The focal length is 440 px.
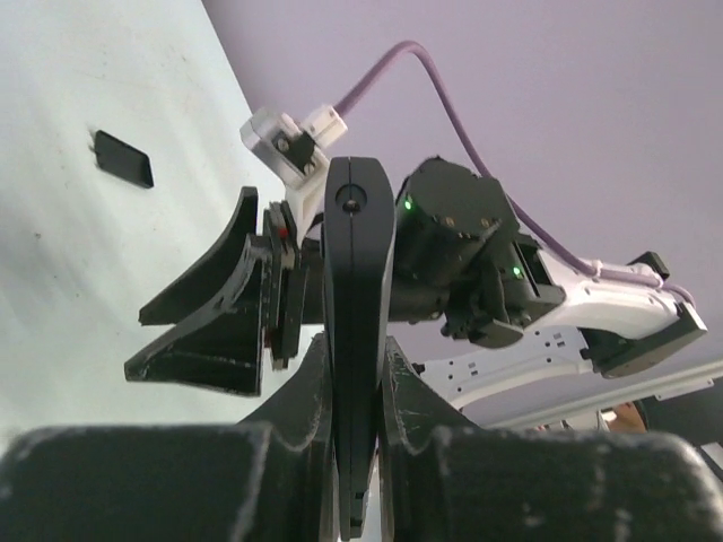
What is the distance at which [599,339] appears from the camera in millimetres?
466

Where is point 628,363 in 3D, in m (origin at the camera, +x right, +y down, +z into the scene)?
(0.268, 0.090, 0.445)

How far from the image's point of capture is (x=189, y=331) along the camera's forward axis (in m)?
0.247

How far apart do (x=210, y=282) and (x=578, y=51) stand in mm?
732

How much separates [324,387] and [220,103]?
0.671m

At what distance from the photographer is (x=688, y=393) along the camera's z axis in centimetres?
90.5

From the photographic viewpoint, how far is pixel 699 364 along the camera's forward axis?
814 millimetres

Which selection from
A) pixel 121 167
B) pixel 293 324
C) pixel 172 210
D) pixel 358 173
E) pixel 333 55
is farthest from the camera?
pixel 333 55

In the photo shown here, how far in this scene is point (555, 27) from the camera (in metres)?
0.726

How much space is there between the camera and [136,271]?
0.370m

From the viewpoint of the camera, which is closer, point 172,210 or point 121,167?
point 121,167

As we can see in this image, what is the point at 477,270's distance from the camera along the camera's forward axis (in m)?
0.291

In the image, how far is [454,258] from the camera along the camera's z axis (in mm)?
258

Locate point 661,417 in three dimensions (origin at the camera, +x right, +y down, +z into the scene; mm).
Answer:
(621, 300, 917)

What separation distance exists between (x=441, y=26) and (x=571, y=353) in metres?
0.592

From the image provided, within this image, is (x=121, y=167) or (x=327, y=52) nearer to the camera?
(x=121, y=167)

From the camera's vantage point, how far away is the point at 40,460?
38 mm

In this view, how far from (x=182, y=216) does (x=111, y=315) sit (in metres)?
0.167

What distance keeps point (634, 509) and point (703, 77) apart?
2.999 feet

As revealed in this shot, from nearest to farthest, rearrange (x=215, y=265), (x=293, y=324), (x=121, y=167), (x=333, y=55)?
(x=293, y=324) < (x=215, y=265) < (x=121, y=167) < (x=333, y=55)

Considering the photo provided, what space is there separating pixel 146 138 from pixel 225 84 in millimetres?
310

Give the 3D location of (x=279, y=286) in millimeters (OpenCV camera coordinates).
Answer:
(-46, 6, 237)
